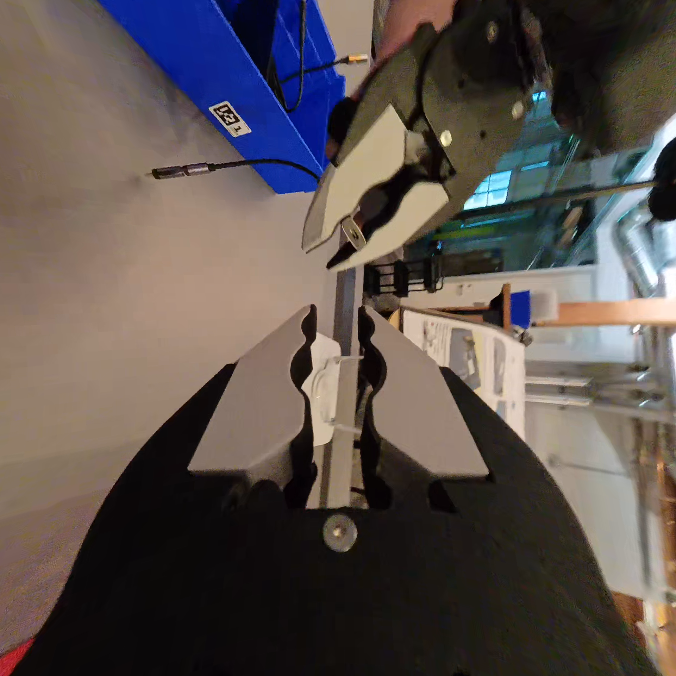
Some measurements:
The depth at the blue bin at (219, 66) is 273 millimetres.
Pixel (605, 367) lies at roughly 3650 millimetres from the camera.
Looking through the camera, pixel (584, 203) is about 3969 millimetres away.
Pixel (529, 7) lies at roughly 119 millimetres from the camera.
As far as I can tell, pixel (271, 171) is 411 millimetres from the camera.
